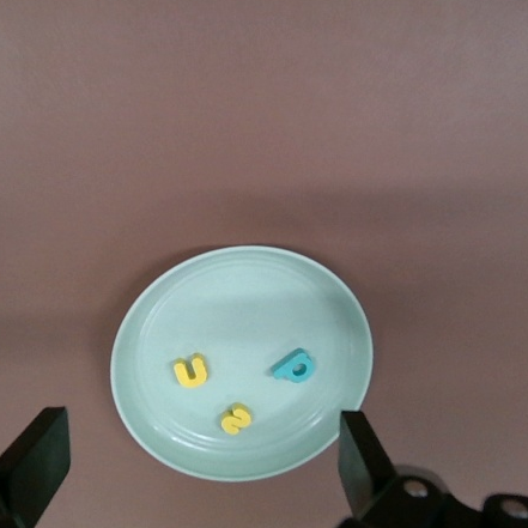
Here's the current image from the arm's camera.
Query: From the camera, how far is the round mint-green plate?
Result: 35.4 cm.
Query: I need the width of the round mint-green plate.
Result: 19.5 cm.
